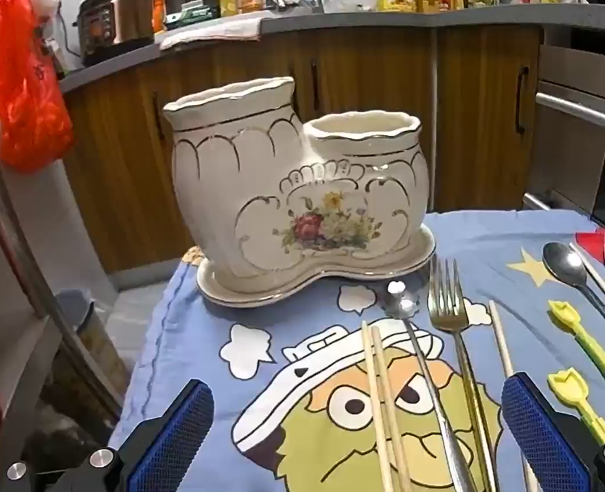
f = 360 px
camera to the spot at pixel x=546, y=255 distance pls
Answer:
25.4 centimetres
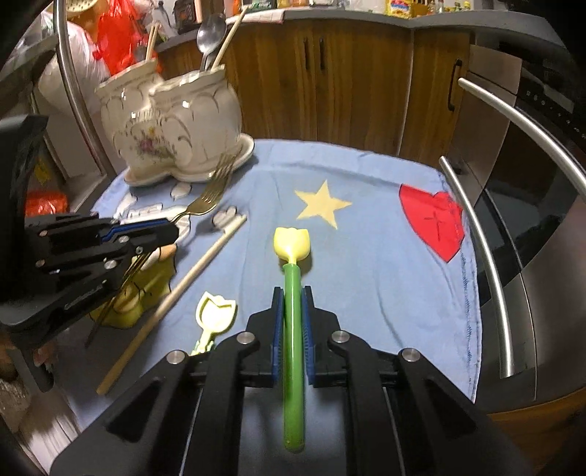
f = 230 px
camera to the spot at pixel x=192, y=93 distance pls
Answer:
15.0 centimetres
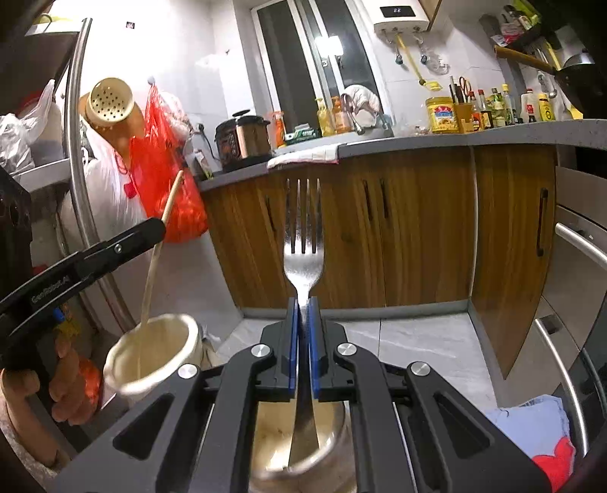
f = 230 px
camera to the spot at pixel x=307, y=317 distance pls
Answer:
11.0 centimetres
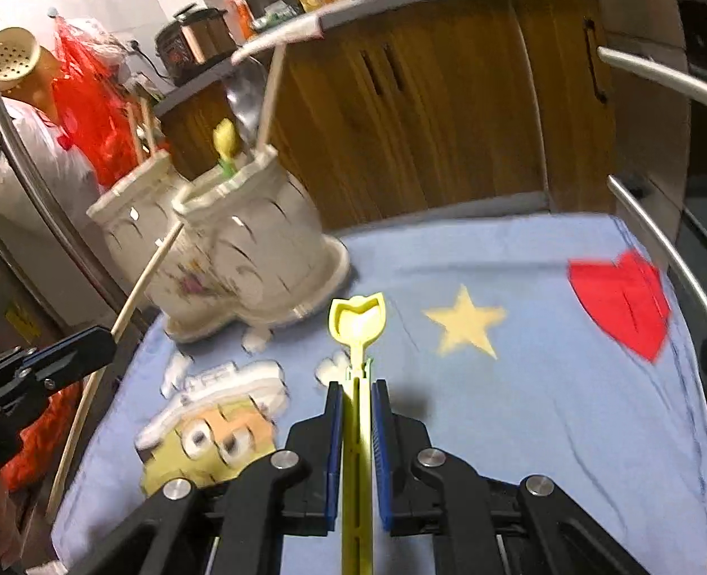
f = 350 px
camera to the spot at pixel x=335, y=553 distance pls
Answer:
12.5 centimetres
